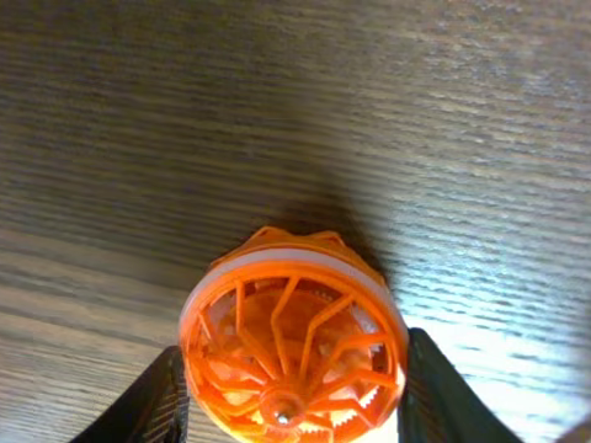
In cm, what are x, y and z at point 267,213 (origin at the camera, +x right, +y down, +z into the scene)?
(-0.7, -0.2, 10.1)

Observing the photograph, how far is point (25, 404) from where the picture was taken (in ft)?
0.404

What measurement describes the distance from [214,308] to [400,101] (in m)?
0.062

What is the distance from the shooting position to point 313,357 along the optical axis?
0.083 m

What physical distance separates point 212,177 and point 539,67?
0.252 ft

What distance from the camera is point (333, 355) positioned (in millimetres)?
82

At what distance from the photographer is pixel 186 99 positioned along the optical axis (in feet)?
0.304

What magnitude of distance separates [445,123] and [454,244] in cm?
3.0

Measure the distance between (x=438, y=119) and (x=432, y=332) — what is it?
5.6cm

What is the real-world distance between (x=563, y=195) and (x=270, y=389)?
3.16 inches

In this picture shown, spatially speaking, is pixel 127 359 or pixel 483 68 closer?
pixel 483 68

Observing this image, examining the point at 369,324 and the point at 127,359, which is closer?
the point at 369,324

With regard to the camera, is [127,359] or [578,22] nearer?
[578,22]

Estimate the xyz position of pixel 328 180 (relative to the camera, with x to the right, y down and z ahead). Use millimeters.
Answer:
(8, -10, 98)

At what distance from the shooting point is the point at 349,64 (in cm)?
9.0

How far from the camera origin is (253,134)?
95 mm

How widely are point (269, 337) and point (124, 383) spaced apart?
64mm

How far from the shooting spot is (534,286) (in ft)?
0.343

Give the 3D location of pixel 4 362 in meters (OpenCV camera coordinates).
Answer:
(-0.092, 0.044, 0.118)

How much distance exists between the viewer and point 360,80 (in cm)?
9.1

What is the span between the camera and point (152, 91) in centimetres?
9.2
